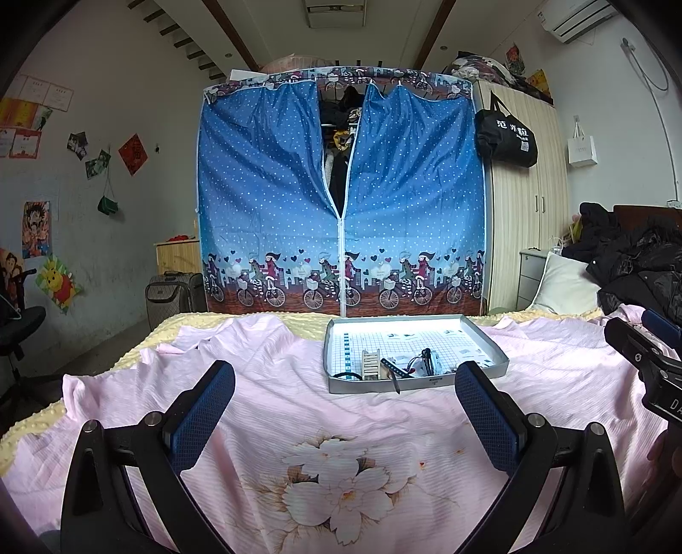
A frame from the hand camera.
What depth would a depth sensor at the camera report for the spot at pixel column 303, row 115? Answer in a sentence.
It's roughly 109.8 cm from the lens.
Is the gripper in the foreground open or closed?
It is open.
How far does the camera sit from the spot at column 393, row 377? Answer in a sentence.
I'd say 39.9 cm.
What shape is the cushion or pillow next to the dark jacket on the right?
It looks roughly square, with a pointed corner.
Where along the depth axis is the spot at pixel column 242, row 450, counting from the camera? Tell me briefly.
Roughly 22.0 cm.
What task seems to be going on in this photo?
Someone seems to be using a gripper to handle or sort the small items in a shallow box on a bed.
